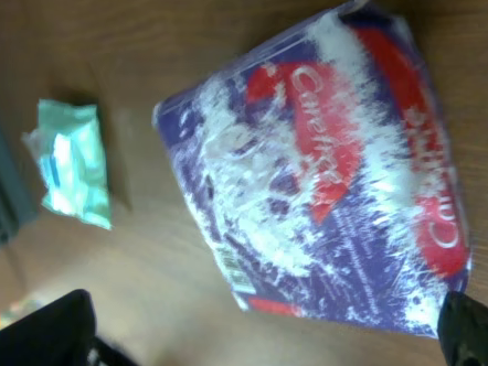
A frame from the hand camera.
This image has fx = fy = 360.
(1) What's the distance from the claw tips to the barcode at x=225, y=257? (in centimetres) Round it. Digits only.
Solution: 9
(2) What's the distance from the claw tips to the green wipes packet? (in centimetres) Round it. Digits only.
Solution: 29
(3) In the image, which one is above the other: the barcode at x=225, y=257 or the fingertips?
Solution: the barcode at x=225, y=257
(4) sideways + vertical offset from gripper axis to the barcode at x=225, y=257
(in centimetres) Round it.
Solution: 2 left, 4 down
